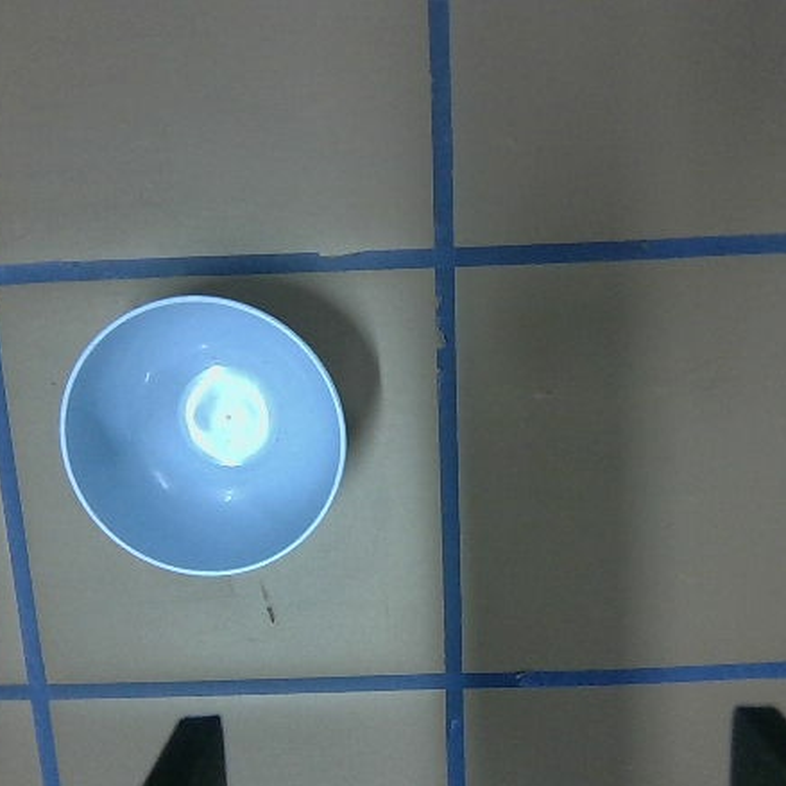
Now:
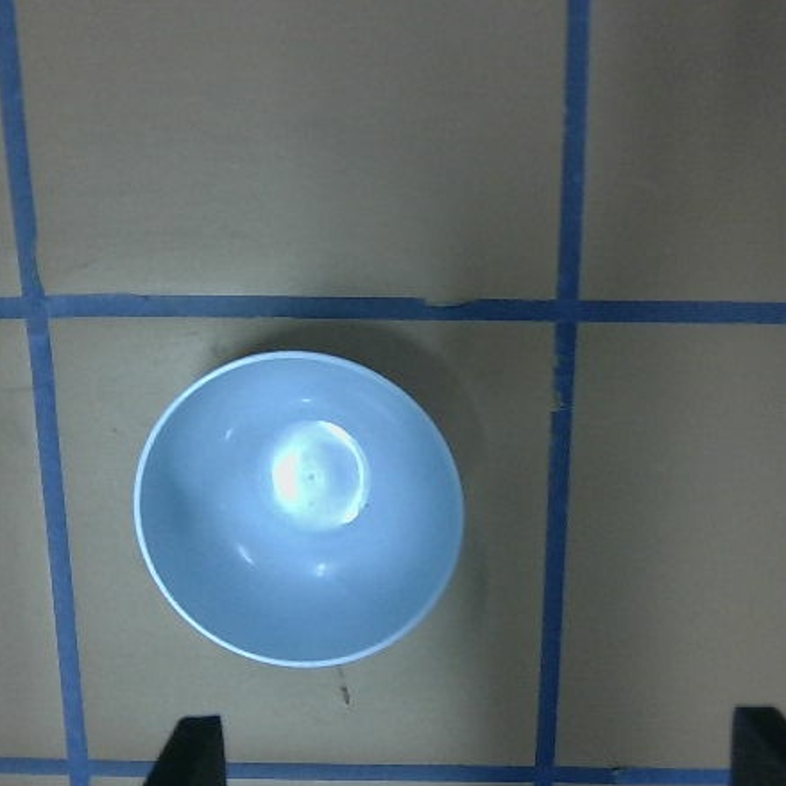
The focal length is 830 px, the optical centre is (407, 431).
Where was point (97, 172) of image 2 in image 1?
[26, 156]
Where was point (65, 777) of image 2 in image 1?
[27, 702]
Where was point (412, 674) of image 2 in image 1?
[331, 593]
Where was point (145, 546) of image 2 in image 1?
[74, 479]
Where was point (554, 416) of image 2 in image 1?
[439, 353]
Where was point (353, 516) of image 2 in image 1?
[261, 448]
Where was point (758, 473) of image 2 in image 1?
[624, 396]
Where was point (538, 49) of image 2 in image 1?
[398, 29]
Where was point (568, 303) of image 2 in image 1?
[445, 250]
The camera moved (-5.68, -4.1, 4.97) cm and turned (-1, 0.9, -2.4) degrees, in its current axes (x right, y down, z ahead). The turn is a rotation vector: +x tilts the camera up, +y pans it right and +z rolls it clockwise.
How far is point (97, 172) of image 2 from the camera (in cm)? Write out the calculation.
Match in image 1: (26, 156)
Lens distortion: small
Corrected for the turn = (26, 156) rotated by (1, -0.9, 2.4) degrees = (20, 122)
Parallax in x = 20 - 97 = -77 px
Pixels from centre = 20 - 407 = -387 px
Depth = (focal length * move right - pixels from centre * move ahead) / parallax = (830 * (-5.68) - (-387) * 4.97) / (-77) = (-4714.4 - (-1923.39)) / (-77) = -2791.01 / (-77) = 36.2 cm
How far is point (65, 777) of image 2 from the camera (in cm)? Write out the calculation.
Match in image 1: (27, 702)
Lens distortion: small
Corrected for the turn = (27, 702) rotated by (1, -0.9, 2.4) degrees = (2, 672)
Parallax in y = 672 - 777 = -105 px
Pixels from centre = 672 - 431 = 241 px
Depth = (focal length * move down - pixels from centre * move ahead) / parallax = (830 * (-4.1) - 241 * 4.97) / (-105) = (-3403 - 1197.77) / (-105) = -4600.77 / (-105) = 43.8 cm
